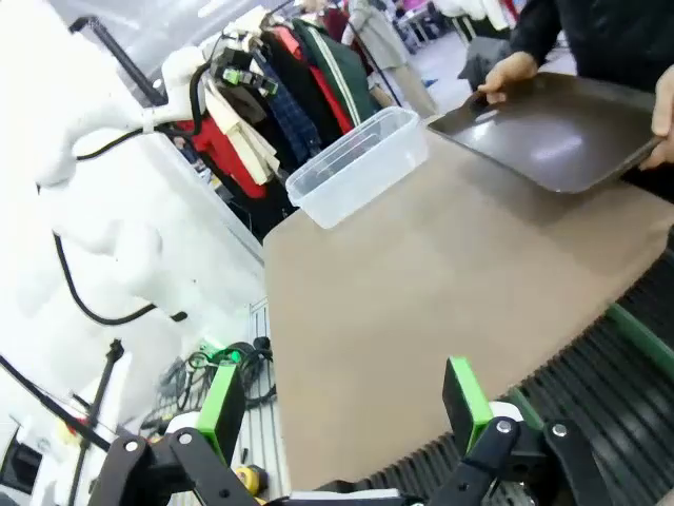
**Where along the depth axis is pixel <213, 219>, counting from the camera, in centimeters? Roughly is fine.**
203

**distance from camera to pixel <653, 164>, in centimeters? Roughly is fine.**
33

**pixel <412, 266> vs pixel <449, 125>, which is further away**
pixel <449, 125>

**How far does pixel <332, 478> lie from the point of view of this shot, in centimeters? Roughly is fine.**
38

**Please report the distance between the lens and pixel <225, 389>. Answer in centimeters. Roughly is fine.**
12

**How far into the scene is pixel <249, 397>, counting from the camera, in centimeters? Roughly is fine.**
79

